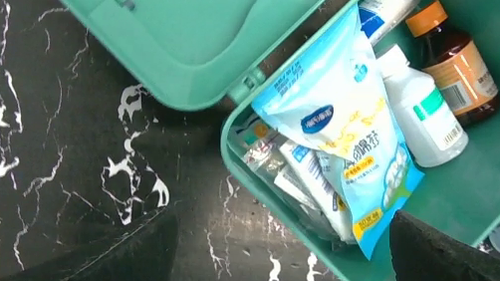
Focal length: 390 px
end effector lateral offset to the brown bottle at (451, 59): 5 in right.
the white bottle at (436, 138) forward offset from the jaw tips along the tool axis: 5 in.
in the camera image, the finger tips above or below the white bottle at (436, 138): Below.
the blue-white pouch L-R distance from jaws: 1 in right.
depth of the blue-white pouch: 9 in.
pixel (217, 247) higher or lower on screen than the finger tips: Lower.
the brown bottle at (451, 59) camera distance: 12 in.
